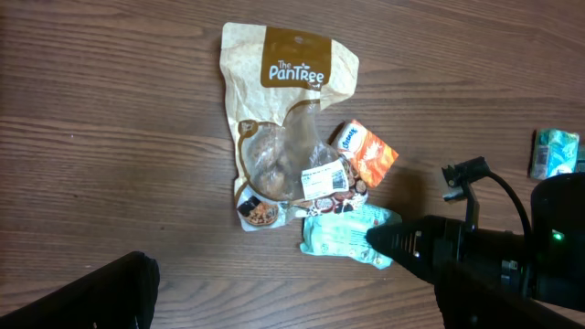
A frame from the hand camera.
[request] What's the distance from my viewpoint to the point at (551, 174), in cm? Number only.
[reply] 42.4
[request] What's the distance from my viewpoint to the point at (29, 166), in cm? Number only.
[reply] 29.0
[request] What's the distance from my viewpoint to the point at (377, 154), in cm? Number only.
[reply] 35.2
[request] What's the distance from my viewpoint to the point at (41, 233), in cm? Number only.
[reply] 29.3
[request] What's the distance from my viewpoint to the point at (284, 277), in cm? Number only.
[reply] 35.3
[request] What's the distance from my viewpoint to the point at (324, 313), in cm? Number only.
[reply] 36.5
